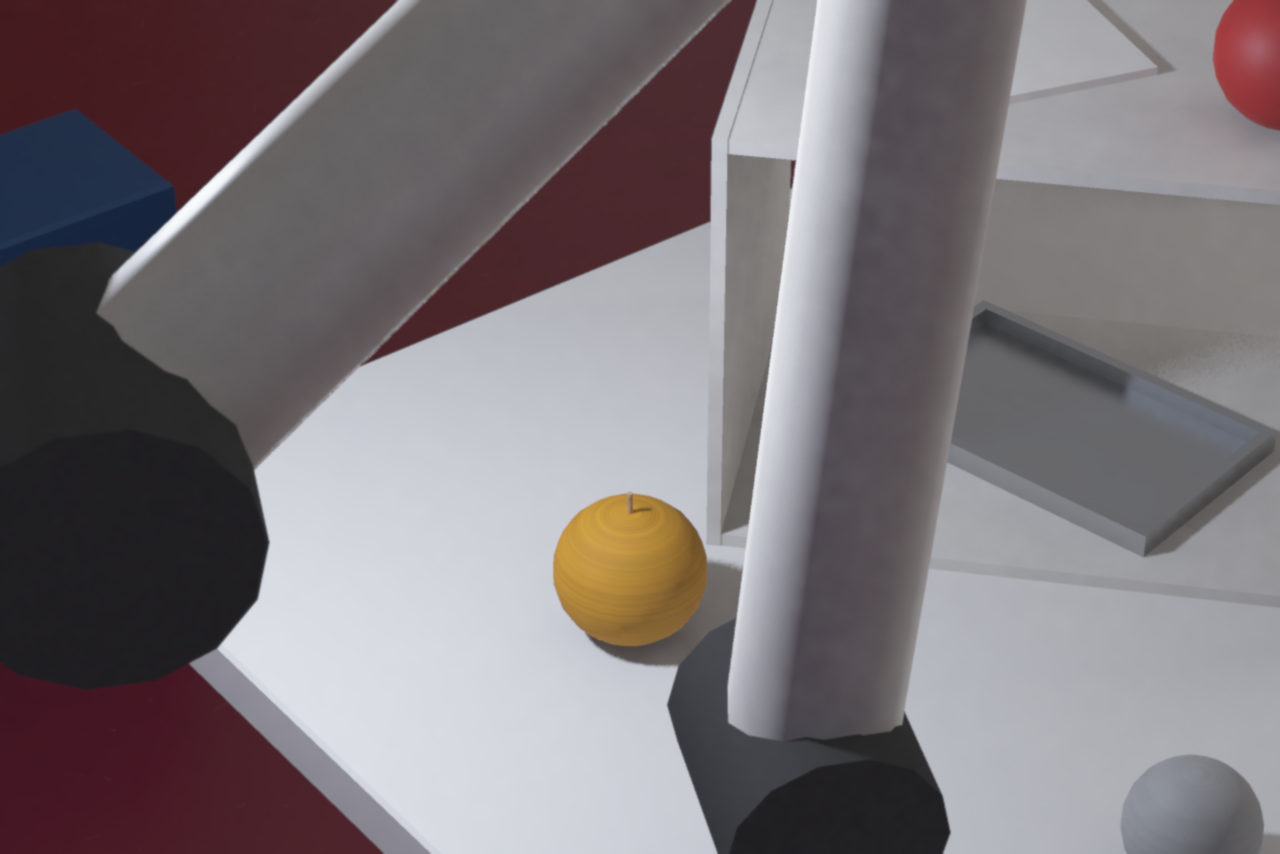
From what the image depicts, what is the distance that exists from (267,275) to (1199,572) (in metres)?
0.68

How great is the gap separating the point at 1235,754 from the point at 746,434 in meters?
0.29

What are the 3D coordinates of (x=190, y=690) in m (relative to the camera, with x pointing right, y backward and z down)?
(-0.392, -2.739, 0.230)

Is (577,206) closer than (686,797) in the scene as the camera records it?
No

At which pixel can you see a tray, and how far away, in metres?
(1093, 433), 1.446 metres

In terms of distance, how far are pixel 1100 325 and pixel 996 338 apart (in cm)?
5.5

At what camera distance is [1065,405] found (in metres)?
1.46

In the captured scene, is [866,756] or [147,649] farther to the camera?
[866,756]

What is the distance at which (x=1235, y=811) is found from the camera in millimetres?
1181

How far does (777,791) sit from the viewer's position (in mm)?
1044

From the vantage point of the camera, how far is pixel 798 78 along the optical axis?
4.312 ft

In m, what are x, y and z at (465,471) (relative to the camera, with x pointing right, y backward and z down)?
(-0.080, -1.438, 0.020)

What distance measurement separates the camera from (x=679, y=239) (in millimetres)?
1601

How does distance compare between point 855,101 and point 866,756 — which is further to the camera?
point 866,756

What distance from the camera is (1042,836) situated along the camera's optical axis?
1.24 meters

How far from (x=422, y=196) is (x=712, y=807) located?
347 millimetres

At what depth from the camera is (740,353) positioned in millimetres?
1391

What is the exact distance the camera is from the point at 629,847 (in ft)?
4.05
